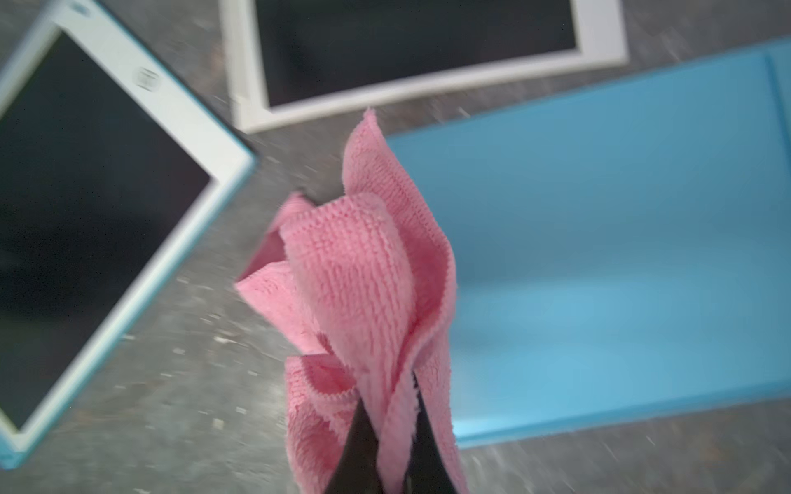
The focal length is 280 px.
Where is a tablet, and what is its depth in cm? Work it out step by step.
Location: (319, 57)
Edge pixels: (226, 65), (603, 65)
Size in pixels = 603 - 226 = 377 px
Real size ≈ 26.3 cm
Depth = focal length × real size / size in pixels = 280 × 26.3 / 377 = 19.5 cm
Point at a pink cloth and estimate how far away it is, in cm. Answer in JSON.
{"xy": [350, 275], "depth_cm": 7.8}
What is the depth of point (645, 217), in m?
0.174
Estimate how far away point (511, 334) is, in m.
0.178
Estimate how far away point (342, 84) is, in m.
0.196
